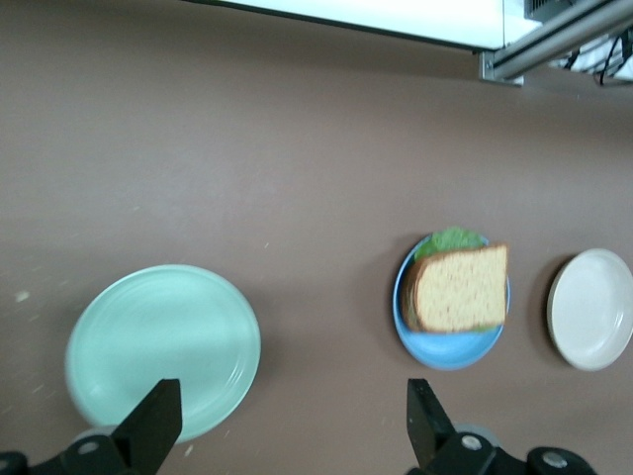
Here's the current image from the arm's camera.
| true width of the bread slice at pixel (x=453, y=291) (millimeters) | 143 |
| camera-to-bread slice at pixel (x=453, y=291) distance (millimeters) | 497 |
